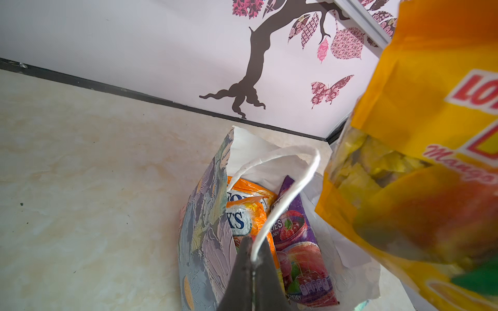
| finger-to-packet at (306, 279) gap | 7.2 in |
